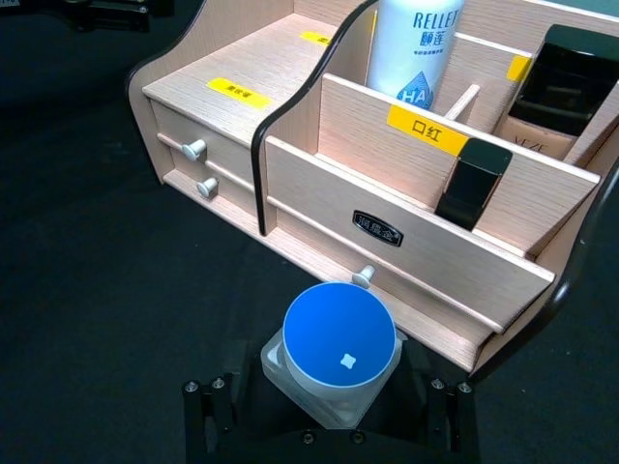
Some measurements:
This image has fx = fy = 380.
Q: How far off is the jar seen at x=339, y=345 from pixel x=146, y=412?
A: I'd say 0.12 meters.
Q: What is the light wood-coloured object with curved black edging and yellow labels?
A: A cosmetics organizer
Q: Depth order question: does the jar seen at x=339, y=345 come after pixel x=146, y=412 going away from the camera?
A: No
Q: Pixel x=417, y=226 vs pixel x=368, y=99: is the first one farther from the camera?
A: No
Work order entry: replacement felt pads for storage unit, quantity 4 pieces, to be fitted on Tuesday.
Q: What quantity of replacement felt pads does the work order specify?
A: 4 pieces
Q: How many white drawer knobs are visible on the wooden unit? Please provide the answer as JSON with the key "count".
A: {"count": 3}
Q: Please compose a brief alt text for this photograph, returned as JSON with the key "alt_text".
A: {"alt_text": "A light wooden desktop organizer with labelled compartments holding cosmetics, seen from above a gripper and a round container with a blue interior."}
